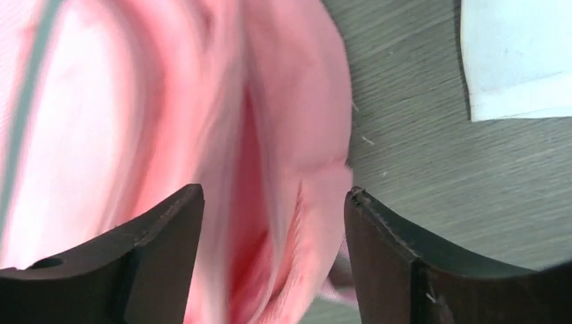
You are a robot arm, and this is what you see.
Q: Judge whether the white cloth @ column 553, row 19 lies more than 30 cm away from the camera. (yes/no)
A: no
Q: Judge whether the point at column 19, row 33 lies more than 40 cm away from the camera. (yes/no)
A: no
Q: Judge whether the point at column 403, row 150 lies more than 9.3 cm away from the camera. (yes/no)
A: yes
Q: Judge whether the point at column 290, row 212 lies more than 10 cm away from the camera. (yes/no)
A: yes
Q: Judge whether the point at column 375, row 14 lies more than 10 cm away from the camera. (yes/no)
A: yes
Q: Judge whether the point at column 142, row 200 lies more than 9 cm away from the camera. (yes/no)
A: yes
